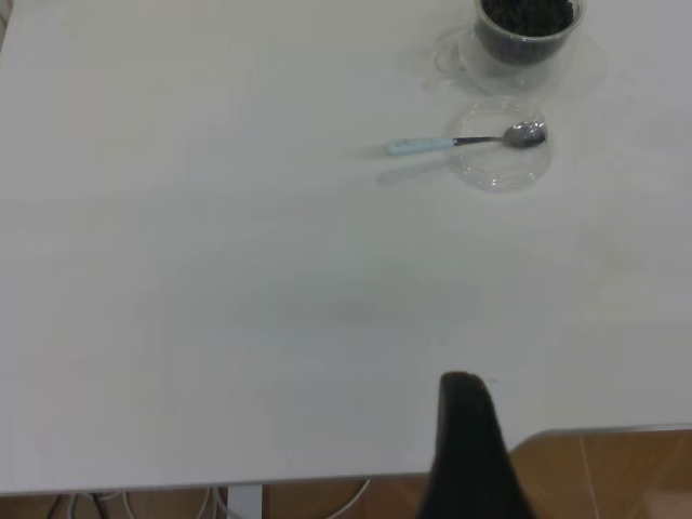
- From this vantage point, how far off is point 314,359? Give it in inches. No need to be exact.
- 19 in
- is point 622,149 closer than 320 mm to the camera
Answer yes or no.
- no
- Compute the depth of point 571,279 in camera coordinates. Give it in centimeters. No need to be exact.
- 50 cm
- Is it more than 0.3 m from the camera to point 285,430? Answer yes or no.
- yes
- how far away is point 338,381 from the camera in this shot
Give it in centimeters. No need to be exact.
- 47 cm
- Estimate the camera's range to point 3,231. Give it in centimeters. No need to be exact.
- 52 cm
